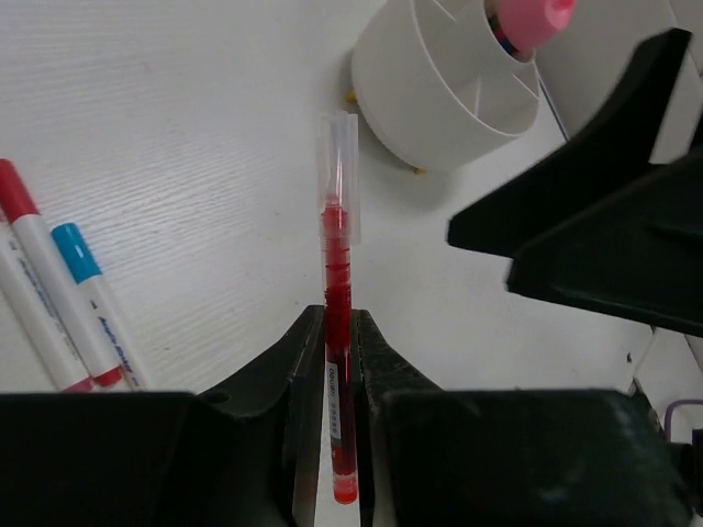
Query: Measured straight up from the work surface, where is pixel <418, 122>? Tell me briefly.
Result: Pixel <418, 122> is 5.8 centimetres above the work surface.
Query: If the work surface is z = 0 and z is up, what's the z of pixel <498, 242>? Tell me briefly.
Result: Pixel <498, 242> is 15.4 centimetres above the work surface.
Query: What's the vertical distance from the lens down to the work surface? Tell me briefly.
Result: The lens's height over the work surface is 25.6 centimetres.
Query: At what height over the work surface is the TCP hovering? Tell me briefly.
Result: To bring its tips level with the work surface, the hand must descend 13.2 centimetres.
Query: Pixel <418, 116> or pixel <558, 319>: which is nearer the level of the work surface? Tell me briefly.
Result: The one that's lower is pixel <558, 319>.
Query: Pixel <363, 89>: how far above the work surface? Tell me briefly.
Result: Pixel <363, 89> is 3.2 centimetres above the work surface.
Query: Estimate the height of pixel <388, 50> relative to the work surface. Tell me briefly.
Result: Measured up from the work surface, pixel <388, 50> is at 6.7 centimetres.
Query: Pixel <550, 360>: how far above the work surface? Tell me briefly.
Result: Relative to the work surface, the height of pixel <550, 360> is 0.0 centimetres.
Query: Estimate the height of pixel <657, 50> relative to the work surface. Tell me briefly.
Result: Measured up from the work surface, pixel <657, 50> is at 21.3 centimetres.
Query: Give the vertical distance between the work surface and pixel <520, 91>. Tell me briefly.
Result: Measured up from the work surface, pixel <520, 91> is at 9.1 centimetres.
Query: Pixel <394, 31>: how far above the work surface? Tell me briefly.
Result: Measured up from the work surface, pixel <394, 31> is at 7.6 centimetres.
